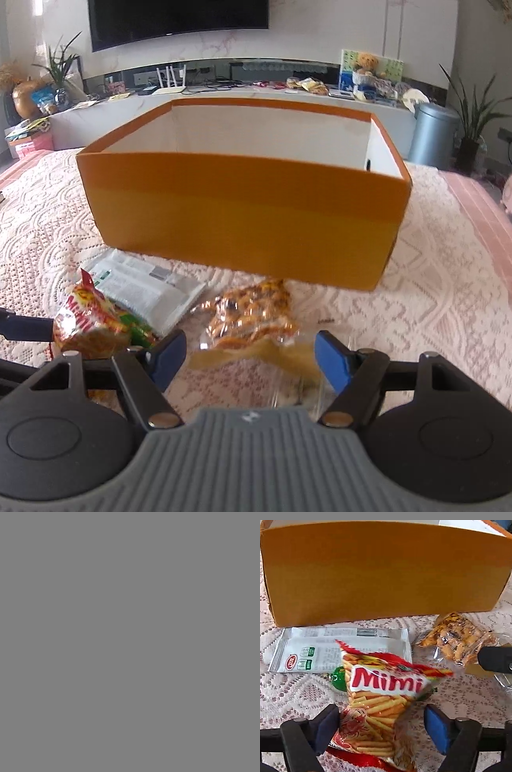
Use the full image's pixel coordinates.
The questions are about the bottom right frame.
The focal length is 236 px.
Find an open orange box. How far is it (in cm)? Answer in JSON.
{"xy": [381, 569], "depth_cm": 21.9}
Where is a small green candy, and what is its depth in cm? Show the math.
Pixel: (338, 678)
Edges: (336, 667), (338, 690)
Size in pixels = sqrt((338 - 336)**2 + (690 - 667)**2) = 23 px
Real size ~ 2.0 cm
Depth = focal length * real size / size in pixels = 236 * 2.0 / 23 = 20.5 cm
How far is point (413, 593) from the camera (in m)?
0.254
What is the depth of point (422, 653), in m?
0.244
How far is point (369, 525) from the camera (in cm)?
18.1
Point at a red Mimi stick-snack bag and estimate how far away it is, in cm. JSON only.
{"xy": [381, 695], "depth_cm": 13.3}
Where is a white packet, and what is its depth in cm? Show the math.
Pixel: (318, 648)
Edges: (273, 652), (411, 645)
Size in pixels = sqrt((411 - 273)**2 + (652 - 645)**2) = 138 px
Real size ~ 13.9 cm
Depth = focal length * real size / size in pixels = 236 * 13.9 / 138 = 23.8 cm
